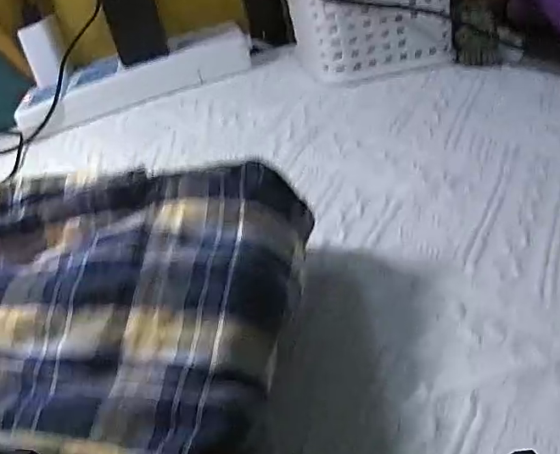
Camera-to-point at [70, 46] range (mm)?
approx. 398 millimetres
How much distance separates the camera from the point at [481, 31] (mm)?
approx. 311 millimetres
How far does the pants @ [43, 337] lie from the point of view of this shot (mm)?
approx. 142 millimetres
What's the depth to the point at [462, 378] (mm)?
approx. 157 millimetres
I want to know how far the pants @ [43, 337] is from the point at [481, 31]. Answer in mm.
approx. 309 millimetres
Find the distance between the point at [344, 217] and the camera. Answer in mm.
approx. 231 millimetres
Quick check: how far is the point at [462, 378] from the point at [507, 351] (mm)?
approx. 20 millimetres
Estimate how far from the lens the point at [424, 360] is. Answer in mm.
approx. 166 millimetres
